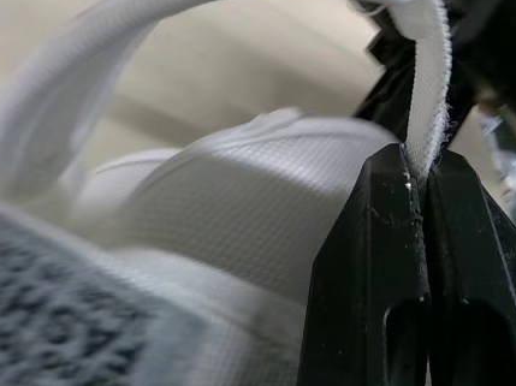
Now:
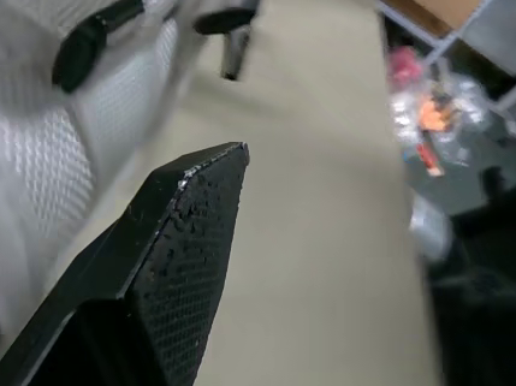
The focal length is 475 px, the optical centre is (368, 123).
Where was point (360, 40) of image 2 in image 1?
hidden
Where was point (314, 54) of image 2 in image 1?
hidden
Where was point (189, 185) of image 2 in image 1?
on the gripper
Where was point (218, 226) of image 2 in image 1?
on the gripper
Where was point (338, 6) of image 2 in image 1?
hidden
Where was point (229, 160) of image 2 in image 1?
on the gripper
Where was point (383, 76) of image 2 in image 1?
out of view
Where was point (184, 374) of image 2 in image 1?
on the gripper
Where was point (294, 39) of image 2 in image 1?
hidden
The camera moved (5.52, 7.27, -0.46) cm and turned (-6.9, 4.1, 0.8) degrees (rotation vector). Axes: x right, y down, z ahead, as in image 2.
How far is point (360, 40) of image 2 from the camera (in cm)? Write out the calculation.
Same point in image 1: hidden, so can't triangulate
Estimated depth ≈ 27.9 cm
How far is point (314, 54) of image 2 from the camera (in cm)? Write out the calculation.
Same point in image 1: hidden, so can't triangulate
Estimated depth ≈ 24.1 cm
